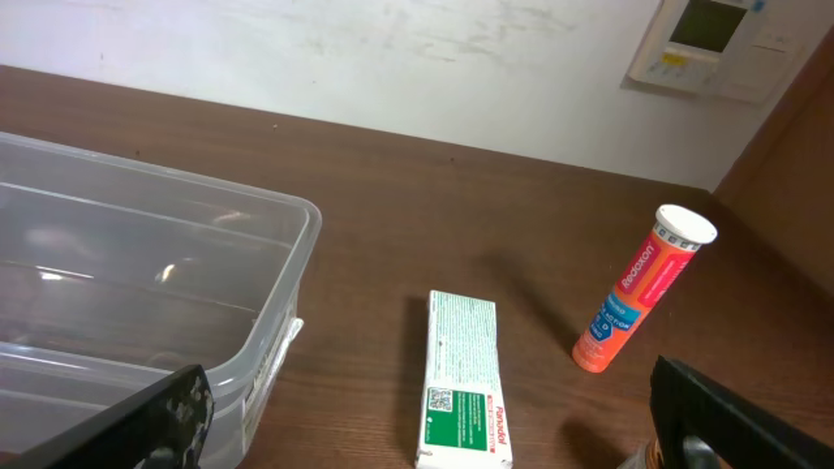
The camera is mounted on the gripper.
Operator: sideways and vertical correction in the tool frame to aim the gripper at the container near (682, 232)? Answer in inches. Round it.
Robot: 6 in to the right, 1 in down.
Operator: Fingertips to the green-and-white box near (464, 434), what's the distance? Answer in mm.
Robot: About 156 mm.
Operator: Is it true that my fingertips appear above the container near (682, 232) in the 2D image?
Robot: No.
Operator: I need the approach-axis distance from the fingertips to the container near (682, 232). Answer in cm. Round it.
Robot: About 15 cm.
